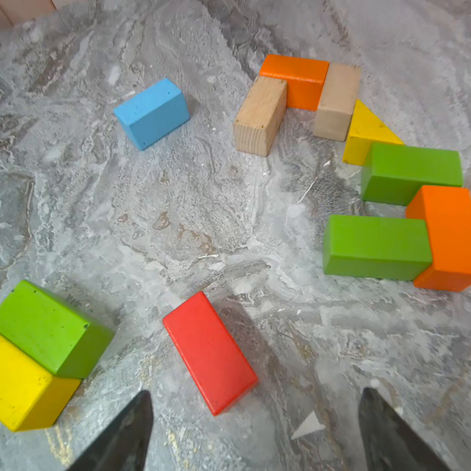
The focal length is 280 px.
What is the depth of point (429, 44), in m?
0.302
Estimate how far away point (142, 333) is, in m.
0.188
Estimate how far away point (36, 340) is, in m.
0.161
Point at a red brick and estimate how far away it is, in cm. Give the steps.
Pixel: (210, 353)
Edges: (179, 305), (237, 400)
Size in pixels = sqrt((237 - 179)^2 + (400 - 305)^2) = 111 px
True size ≈ 5.8 cm
Depth = focal length * true size / size in pixels = 280 * 5.8 / 111 = 14.6 cm
